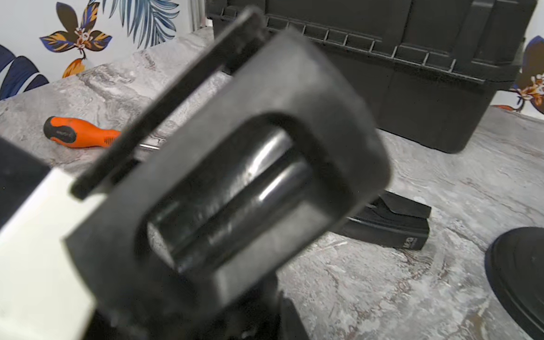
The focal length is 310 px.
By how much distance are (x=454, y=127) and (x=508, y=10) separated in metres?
0.126

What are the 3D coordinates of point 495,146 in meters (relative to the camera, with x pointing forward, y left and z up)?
(0.443, -0.288, 0.032)

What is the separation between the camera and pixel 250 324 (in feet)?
0.248

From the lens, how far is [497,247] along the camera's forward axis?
29.8cm

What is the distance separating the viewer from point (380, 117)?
0.436 m

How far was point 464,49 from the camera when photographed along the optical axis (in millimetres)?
336

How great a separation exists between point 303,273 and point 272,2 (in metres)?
0.342

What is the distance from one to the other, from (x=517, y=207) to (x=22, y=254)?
0.423m

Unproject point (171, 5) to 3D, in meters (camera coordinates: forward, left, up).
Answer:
(0.727, 0.253, 0.383)

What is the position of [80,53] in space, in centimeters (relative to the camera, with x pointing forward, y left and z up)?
(58.7, 39.5, 22.2)

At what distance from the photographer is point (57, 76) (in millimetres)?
565

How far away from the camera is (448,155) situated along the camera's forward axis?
0.417m

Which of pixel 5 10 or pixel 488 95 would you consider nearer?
pixel 488 95

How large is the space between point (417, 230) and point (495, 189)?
0.480 ft

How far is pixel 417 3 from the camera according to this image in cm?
34.1

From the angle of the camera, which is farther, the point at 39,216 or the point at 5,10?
the point at 5,10

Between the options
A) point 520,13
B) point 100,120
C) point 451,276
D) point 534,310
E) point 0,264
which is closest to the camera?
point 0,264

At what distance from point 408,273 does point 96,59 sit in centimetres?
59.5

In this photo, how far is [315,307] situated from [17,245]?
22.8cm

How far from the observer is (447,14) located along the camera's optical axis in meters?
0.331

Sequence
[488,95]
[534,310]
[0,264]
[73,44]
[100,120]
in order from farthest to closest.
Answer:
[73,44] > [100,120] > [488,95] > [534,310] > [0,264]

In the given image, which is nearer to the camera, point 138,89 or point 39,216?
point 39,216

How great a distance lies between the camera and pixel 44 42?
1.733ft
